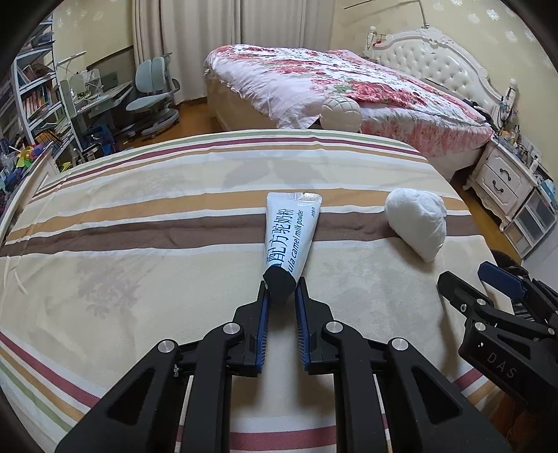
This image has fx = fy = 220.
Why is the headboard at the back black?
The headboard at the back is white or cream, not black.
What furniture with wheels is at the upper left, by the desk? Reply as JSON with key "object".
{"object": "office chair"}
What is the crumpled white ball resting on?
The crumpled white ball is resting on the striped cloth.
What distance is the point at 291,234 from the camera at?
The camera depth at the point at 291,234 is 12.9 centimeters.
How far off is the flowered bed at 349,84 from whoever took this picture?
Relative to the camera, the flowered bed at 349,84 sits at a depth of 49.6 centimeters.
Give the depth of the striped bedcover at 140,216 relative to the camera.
Along the camera's viewing axis, the striped bedcover at 140,216 is 16.7 centimeters out.
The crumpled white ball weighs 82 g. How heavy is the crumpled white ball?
82 g
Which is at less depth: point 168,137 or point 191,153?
Between point 168,137 and point 191,153, the one that comes first in depth is point 191,153.
